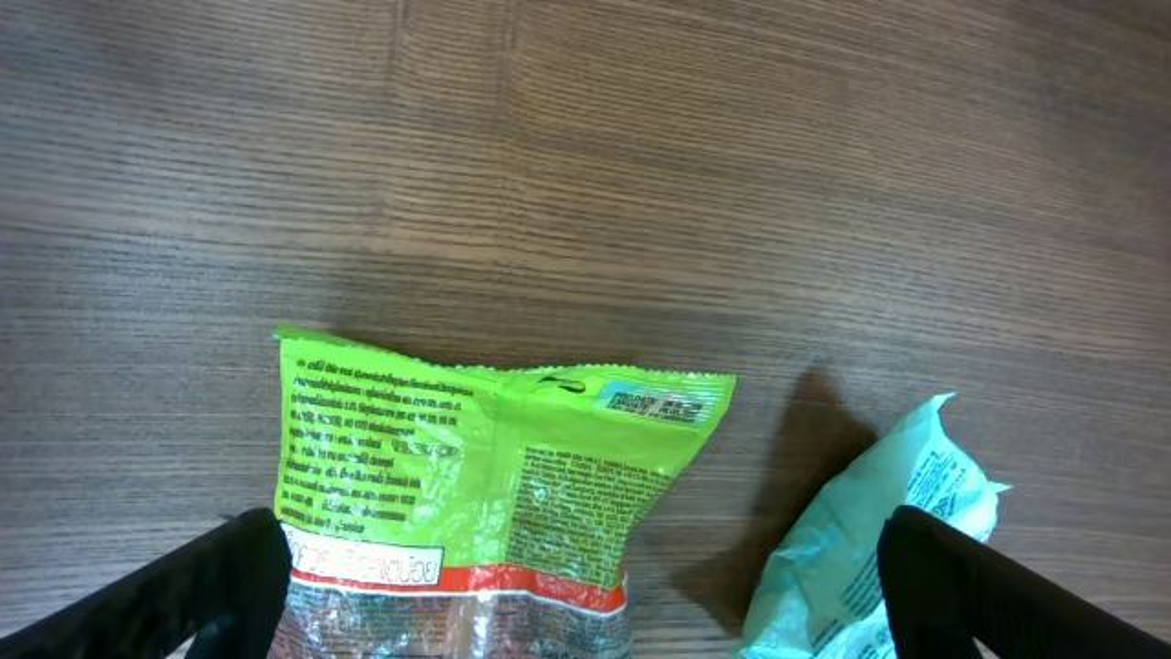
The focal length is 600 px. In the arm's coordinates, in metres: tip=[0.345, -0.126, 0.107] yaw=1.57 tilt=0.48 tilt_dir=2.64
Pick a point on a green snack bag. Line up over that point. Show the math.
Green snack bag: at (472, 478)
Where the gripper would land: (511, 428)
Offset right in the picture ≈ -0.011 m
Offset up in the picture ≈ -0.015 m
Picture right, in the arm's axes = (cos(yaw), sin(yaw)) = (cos(1.57), sin(1.57)) = (0.001, 1.000)
Picture up, in the arm's axes = (-sin(yaw), cos(yaw)) = (-1.000, 0.001)
Move = offset right × picture right + offset up × picture up = -0.011 × (0.001, 1.000) + (-0.015) × (-1.000, 0.001) = (0.015, -0.011) m
New position = tip + move = (0.345, -0.126) + (0.015, -0.011) = (0.360, -0.137) m
Length of the move = √(0.015² + (-0.011)²) = 0.019 m
Lined up to begin with (within 0.02 m)? 0.019 < 0.02, so yes
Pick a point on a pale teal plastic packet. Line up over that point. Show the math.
Pale teal plastic packet: at (818, 610)
Where the gripper would land: (511, 428)
Offset right in the picture ≈ 0.112 m
Offset up in the picture ≈ -0.072 m
Picture right, in the arm's axes = (cos(yaw), sin(yaw)) = (cos(1.57), sin(1.57)) = (0.001, 1.000)
Picture up, in the arm's axes = (-sin(yaw), cos(yaw)) = (-1.000, 0.001)
Move = offset right × picture right + offset up × picture up = 0.112 × (0.001, 1.000) + (-0.072) × (-1.000, 0.001) = (0.072, 0.112) m
New position = tip + move = (0.345, -0.126) + (0.072, 0.112) = (0.417, -0.014) m
Length of the move = √(0.072² + 0.112²) = 0.133 m
Lined up to begin with (within 0.02 m)? 0.133 ≥ 0.02, so no
